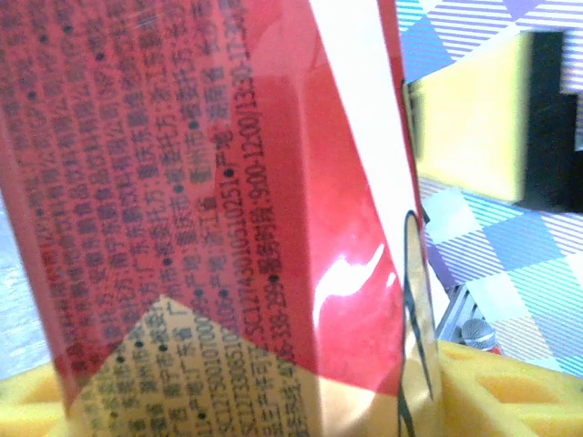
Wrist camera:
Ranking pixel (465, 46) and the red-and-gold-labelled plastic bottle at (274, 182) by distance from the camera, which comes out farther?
pixel (465, 46)
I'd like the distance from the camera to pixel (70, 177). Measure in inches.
around 2.0in
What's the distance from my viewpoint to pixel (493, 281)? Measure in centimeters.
around 63.3cm
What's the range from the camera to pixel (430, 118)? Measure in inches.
around 4.6in
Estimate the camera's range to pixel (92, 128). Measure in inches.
around 1.9in
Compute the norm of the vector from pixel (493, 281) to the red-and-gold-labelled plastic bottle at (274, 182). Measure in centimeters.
around 70.1cm
